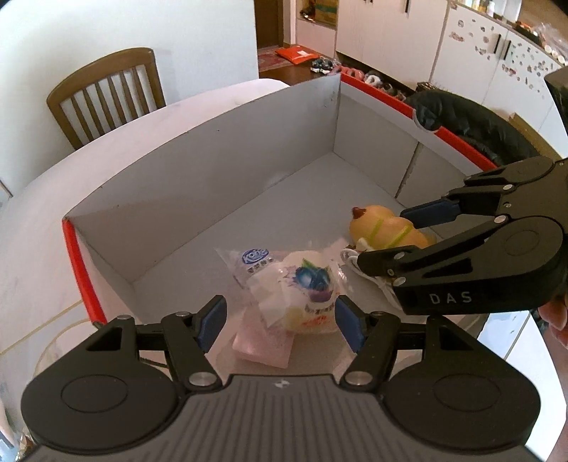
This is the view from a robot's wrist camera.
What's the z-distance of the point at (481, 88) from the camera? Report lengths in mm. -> 1093 millimeters
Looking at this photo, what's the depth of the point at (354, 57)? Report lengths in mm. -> 1855 millimeters
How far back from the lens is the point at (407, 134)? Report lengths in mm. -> 210 millimeters
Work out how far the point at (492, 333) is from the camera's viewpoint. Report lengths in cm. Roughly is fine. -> 19 centimeters
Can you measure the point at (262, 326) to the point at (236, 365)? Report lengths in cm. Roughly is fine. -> 4 centimeters
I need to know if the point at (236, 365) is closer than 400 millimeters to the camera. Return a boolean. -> True
